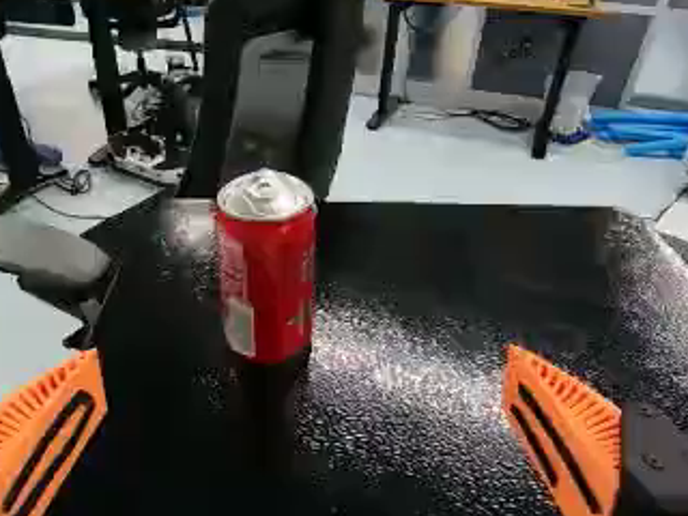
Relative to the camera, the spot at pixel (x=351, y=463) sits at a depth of 1 ft.
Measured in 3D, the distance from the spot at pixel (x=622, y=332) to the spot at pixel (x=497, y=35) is 10 ft.
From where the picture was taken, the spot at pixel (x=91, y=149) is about 8 ft away.
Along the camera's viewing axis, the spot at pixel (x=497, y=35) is 10 ft out.
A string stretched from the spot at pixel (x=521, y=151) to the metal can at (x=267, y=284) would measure 9 ft.
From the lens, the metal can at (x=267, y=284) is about 1 ft away.
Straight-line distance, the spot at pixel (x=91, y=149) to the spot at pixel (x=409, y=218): 8 ft.
